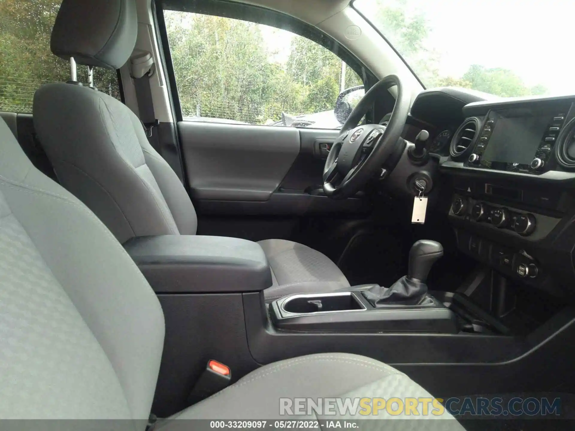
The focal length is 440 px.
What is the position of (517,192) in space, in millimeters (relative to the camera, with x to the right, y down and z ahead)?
(592, -60, 1121)

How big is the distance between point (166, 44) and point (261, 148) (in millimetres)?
650

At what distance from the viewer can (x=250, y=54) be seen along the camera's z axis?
200cm

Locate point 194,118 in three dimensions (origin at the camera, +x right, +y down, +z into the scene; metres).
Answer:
(-0.45, -0.47, 2.13)

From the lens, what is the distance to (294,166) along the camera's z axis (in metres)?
2.14

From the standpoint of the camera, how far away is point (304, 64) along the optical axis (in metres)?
2.03

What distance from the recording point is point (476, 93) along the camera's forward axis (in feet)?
4.58

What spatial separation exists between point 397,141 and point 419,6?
31.1 inches

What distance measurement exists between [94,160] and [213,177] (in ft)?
3.51

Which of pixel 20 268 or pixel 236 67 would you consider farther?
pixel 236 67

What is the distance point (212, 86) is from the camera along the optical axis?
2049 mm

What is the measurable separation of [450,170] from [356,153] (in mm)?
304

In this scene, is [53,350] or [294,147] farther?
[294,147]

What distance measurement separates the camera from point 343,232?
2.04 meters

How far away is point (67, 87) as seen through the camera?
107 cm

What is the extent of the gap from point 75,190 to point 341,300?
2.40 ft

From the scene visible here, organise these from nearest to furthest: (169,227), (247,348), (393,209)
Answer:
(247,348), (169,227), (393,209)

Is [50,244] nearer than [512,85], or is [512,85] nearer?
[50,244]

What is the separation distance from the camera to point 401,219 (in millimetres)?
1783

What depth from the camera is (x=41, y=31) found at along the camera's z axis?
1.67 metres

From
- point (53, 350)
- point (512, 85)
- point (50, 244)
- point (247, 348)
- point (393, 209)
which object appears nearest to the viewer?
point (53, 350)

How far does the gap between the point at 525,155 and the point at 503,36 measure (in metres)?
0.58

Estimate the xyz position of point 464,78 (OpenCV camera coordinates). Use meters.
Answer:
(0.65, -0.50, 1.59)
